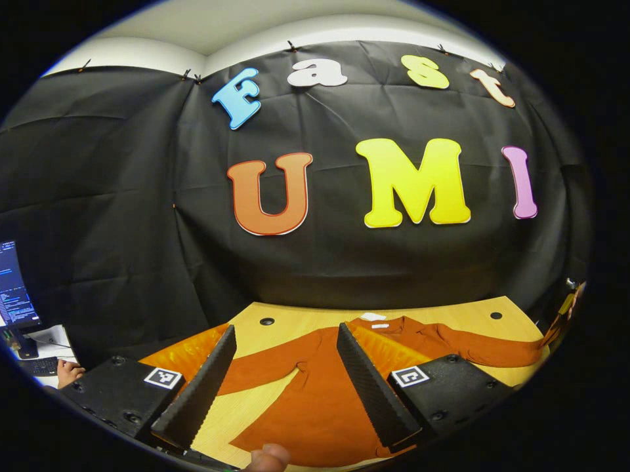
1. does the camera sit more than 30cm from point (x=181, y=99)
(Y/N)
Y
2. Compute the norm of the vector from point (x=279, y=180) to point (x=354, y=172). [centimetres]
Estimated: 25.1cm.
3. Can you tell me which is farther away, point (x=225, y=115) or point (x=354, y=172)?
My answer is point (x=225, y=115).
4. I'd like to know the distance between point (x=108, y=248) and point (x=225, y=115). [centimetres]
That's roughly 78.4cm.
